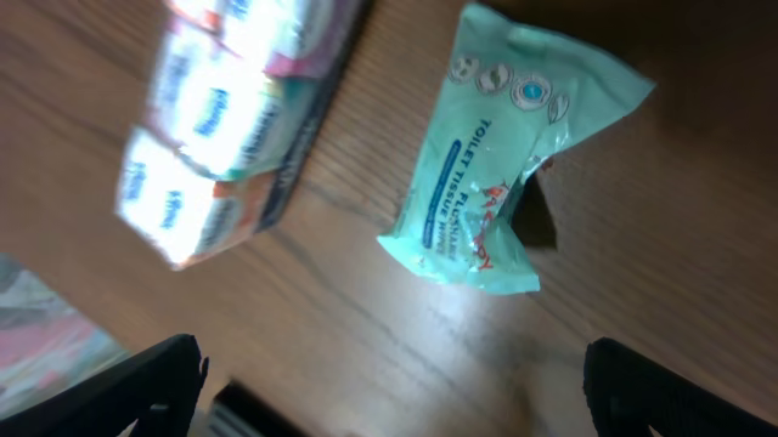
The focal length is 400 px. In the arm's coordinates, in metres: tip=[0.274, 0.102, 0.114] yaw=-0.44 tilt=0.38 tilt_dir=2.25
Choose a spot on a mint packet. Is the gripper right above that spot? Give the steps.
Mint packet: pixel (539, 90)
Going straight down, the gripper lands at: (451, 249)
Error right in the image ≈ 0.027 m
Error up in the image ≈ 0.064 m
Image right, in the arm's axes = (cos(yaw), sin(yaw)) = (cos(-0.44), sin(-0.44)) = (0.905, -0.426)
Image up, in the arm's axes = (-sin(yaw), cos(yaw)) = (0.426, 0.905)
Move = error right · image right + error up · image up = 0.027 · (0.905, -0.426) + 0.064 · (0.426, 0.905) = (0.052, 0.046) m
Target = tip + move = (0.274, 0.102) + (0.052, 0.046) = (0.326, 0.148) m
Distance to move = √(0.052² + 0.046²) = 0.069 m
Lined up (within 0.02 m)? 0.069 ≥ 0.02, so no
